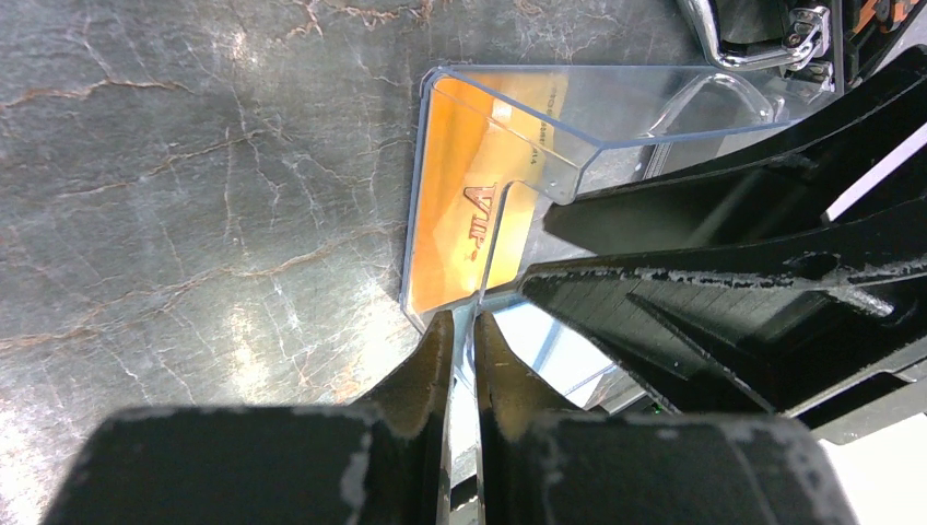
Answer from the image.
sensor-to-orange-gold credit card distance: 6.2 in
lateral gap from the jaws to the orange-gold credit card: right 0.3 in
